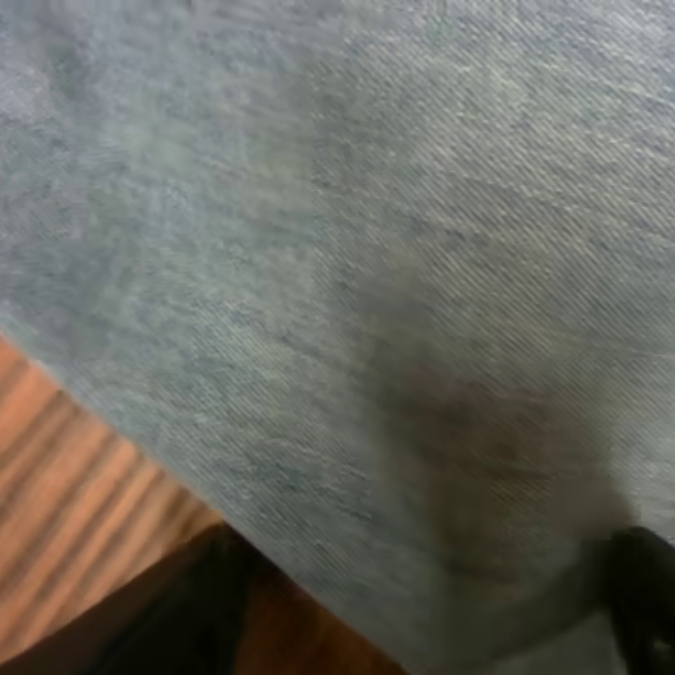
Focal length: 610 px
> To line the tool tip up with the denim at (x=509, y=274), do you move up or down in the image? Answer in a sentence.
From the wrist cam's viewpoint, getting the tool on the denim at (x=509, y=274) means going up.
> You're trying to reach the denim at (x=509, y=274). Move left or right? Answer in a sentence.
Relative to the end effector, the denim at (x=509, y=274) falls on the right.
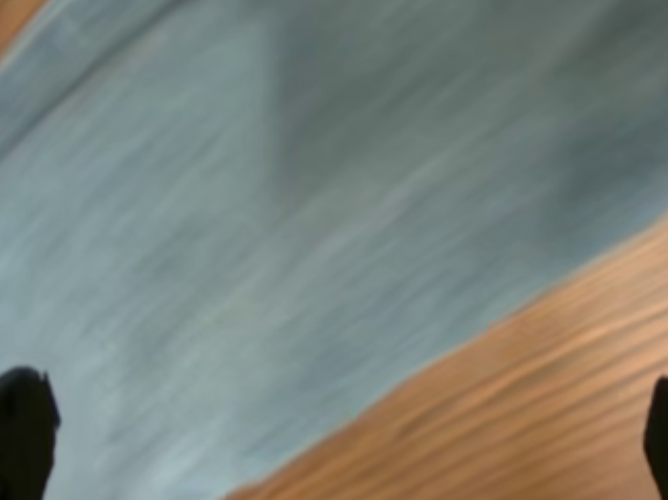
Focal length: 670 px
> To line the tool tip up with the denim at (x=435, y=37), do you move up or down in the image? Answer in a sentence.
From the wrist cam's viewpoint, getting the tool on the denim at (x=435, y=37) means going up.
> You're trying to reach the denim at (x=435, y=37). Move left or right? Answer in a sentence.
Relative to the end effector, the denim at (x=435, y=37) falls on the right.
